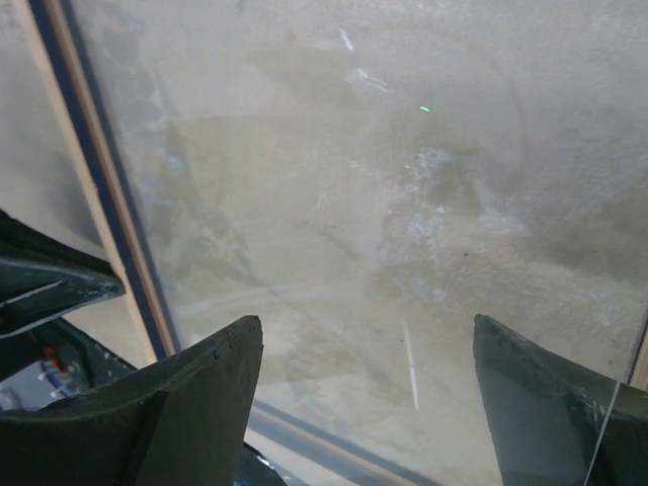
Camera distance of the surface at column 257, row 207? About 23.8 cm.
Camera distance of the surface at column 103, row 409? About 7.1 cm.
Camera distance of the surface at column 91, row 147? About 28.9 cm.
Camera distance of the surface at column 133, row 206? About 30.8 cm.
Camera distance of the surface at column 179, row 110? About 24.0 cm.
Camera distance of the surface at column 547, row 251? About 15.6 cm.
